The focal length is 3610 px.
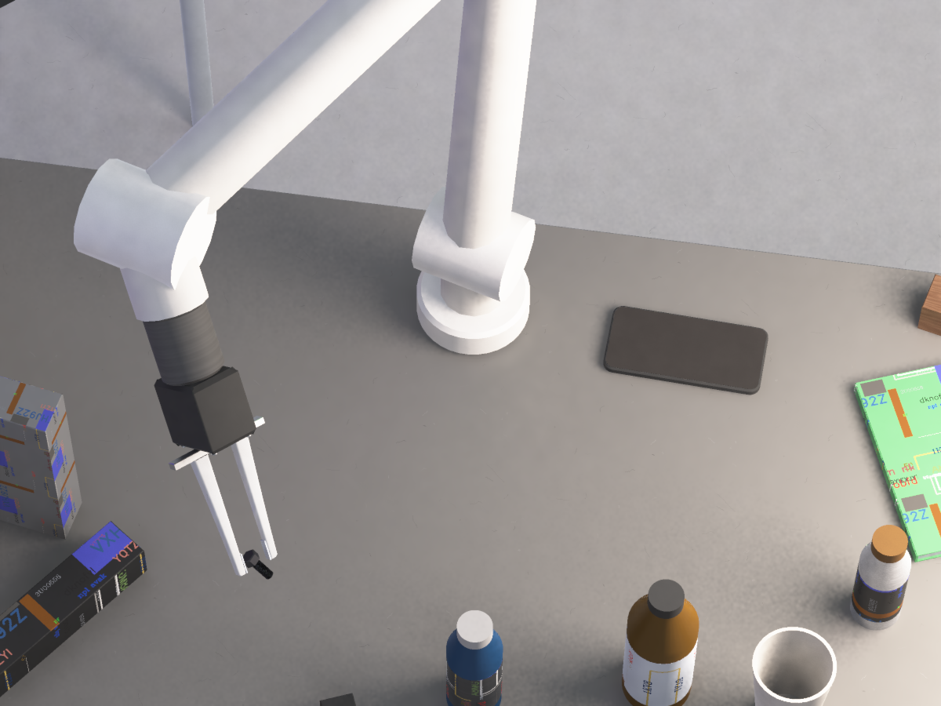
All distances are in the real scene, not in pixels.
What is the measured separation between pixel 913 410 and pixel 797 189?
44.74 inches

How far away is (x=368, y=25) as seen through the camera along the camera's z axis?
2.821 m

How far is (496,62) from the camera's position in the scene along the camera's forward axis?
9.811 feet

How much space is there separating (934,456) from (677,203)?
45.91 inches

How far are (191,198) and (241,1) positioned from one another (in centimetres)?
172.9

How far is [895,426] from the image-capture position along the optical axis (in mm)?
3227

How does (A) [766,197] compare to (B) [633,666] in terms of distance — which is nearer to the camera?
(B) [633,666]

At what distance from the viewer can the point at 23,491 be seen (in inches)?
122.90

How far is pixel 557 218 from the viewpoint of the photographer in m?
4.321

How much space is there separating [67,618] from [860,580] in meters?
0.679

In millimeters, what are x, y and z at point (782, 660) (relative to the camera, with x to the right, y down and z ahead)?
(264, 260, 3053)

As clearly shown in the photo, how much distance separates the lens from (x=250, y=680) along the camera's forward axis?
3105 millimetres

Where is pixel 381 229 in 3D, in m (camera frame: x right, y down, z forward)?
(-0.083, -0.114, 3.348)

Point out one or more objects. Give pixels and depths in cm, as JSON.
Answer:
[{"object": "phone", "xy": [685, 350], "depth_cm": 327.2}]

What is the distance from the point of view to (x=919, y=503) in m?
3.186

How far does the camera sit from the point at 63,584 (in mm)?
3110

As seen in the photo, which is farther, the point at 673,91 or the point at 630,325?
the point at 673,91

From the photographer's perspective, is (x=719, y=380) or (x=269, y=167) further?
(x=269, y=167)
